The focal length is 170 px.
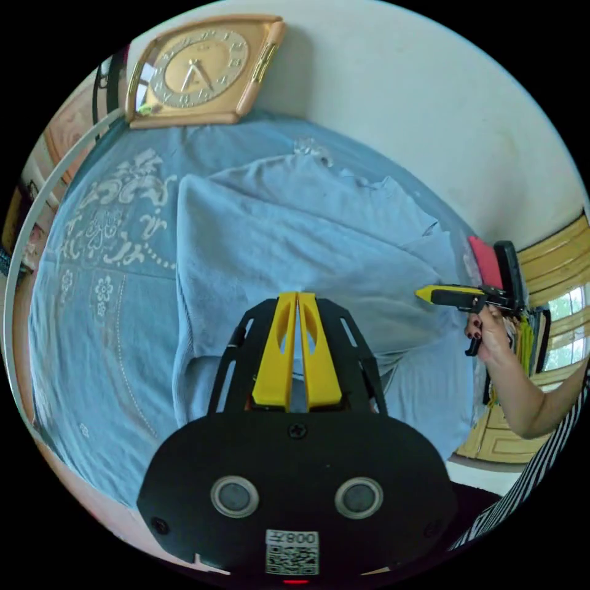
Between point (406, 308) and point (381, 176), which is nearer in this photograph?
point (406, 308)

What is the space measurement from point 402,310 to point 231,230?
401 mm

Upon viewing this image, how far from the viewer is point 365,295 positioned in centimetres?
34.1

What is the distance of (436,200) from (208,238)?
43.23 inches

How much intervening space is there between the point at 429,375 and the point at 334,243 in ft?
1.465

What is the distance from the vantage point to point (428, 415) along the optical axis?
352 mm

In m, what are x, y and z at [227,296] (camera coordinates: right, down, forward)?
(-0.114, -0.006, 0.259)

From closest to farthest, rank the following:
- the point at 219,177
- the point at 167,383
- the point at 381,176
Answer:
1. the point at 167,383
2. the point at 219,177
3. the point at 381,176

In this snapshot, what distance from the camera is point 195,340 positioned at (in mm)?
226

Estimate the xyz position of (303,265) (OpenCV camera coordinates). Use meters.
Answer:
(0.009, -0.065, 0.316)

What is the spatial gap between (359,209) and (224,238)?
0.347 m

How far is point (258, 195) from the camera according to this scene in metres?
0.320

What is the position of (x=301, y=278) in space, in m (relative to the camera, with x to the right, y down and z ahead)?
(0.004, -0.038, 0.306)

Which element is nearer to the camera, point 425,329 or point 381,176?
point 425,329

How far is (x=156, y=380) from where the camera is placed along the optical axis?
20.5 centimetres

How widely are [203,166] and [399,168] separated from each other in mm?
833

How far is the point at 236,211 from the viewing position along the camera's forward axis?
0.970ft

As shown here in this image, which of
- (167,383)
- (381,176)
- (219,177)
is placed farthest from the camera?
(381,176)

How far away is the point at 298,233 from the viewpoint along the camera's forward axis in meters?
0.330

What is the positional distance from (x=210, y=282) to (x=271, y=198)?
0.220 metres

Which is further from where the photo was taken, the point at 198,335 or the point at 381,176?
the point at 381,176

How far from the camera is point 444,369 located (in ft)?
1.321

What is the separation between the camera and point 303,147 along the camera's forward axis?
1.332 feet
